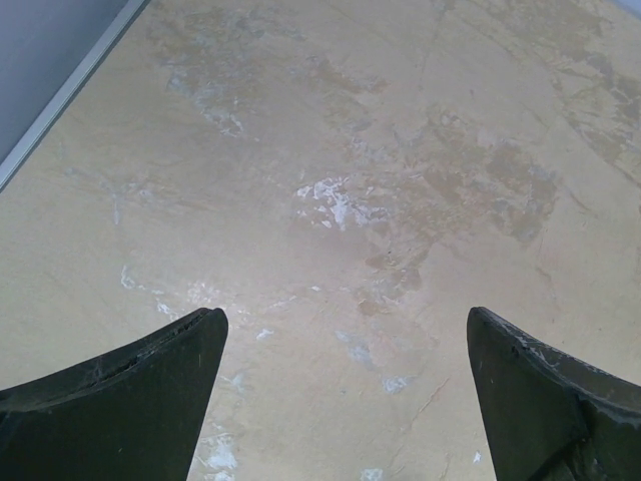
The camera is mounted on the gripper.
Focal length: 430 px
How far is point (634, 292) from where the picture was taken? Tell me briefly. Approximately 36.2 cm.
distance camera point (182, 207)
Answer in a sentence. Its depth is about 34.4 cm.
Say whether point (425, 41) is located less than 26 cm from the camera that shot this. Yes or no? no
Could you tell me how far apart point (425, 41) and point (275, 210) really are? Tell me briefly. 21.4 cm
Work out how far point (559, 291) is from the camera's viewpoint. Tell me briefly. About 35.6 cm from the camera.
